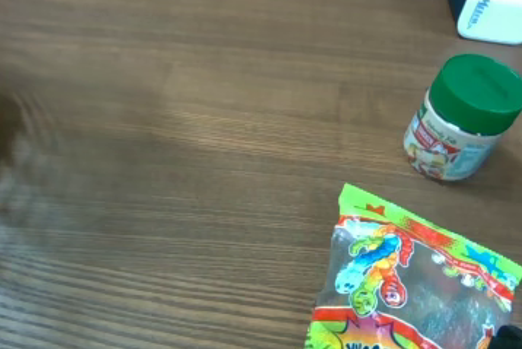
<question>Given a 9 cm finger opening, is the jar seen at column 476, row 97 too wide? True or false?</question>
<answer>False.</answer>
<question>which way would the jar seen at column 476, row 97 have to go, left or right, to be in the middle of the frame horizontally?</question>
<answer>left</answer>
